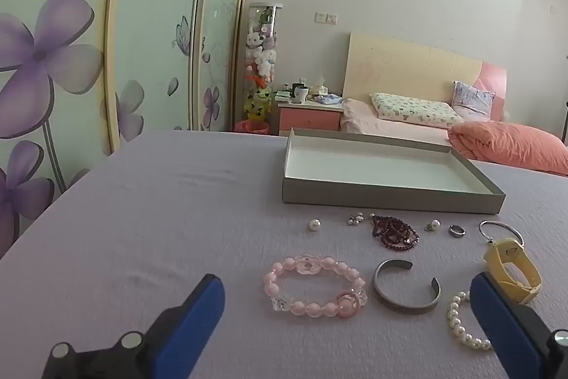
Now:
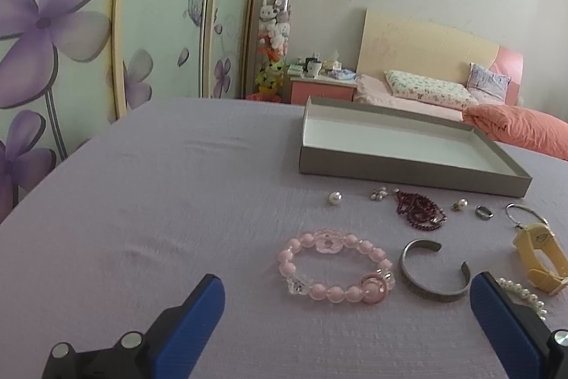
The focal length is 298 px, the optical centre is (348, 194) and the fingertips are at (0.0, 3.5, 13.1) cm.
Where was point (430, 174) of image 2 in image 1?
[405, 198]
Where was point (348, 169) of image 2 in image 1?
[328, 197]
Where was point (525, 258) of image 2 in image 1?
[494, 271]
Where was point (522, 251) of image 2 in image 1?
[492, 265]
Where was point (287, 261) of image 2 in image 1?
[271, 282]
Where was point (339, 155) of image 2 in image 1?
[319, 184]
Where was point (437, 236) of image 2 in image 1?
[409, 256]
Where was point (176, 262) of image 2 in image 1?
[173, 286]
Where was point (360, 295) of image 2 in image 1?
[335, 310]
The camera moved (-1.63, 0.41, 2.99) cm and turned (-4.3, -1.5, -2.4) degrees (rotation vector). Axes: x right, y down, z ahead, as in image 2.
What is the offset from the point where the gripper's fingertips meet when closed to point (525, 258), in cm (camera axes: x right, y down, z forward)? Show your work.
Match in image 1: (494, 271)
Lens distortion: too large to triangulate
Depth by eye ~ 25.6 cm
Right of the camera ~ 17.8 cm
Down from the camera ~ 6.4 cm
From the fingertips = (right, down, depth) - fingertips = (17.8, 6.4, 25.6) - (0.0, 3.5, 13.1) = (17.8, 2.9, 12.5) cm
Between the fingers? no
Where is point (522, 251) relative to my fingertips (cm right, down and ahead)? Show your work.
Match in image 1: (492, 265)
Lens distortion: too large to triangulate
Depth by eye ~ 26.3 cm
Right of the camera ~ 17.8 cm
Down from the camera ~ 5.8 cm
From the fingertips = (right, down, depth) - fingertips = (17.8, 5.8, 26.3) - (0.0, 3.5, 13.1) = (17.8, 2.3, 13.2) cm
Between the fingers? no
